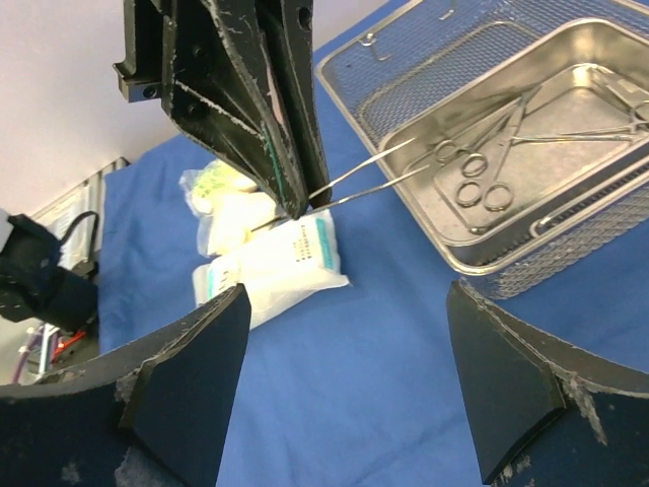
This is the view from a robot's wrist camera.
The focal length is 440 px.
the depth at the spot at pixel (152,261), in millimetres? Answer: 554 mm
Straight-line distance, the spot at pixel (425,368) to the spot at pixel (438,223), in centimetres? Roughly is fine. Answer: 13 cm
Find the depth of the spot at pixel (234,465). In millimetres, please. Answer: 359 mm
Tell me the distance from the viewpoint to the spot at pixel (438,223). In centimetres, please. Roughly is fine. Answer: 39 cm
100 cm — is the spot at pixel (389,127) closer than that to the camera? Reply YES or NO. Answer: YES
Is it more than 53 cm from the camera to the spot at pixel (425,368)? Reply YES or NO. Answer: NO
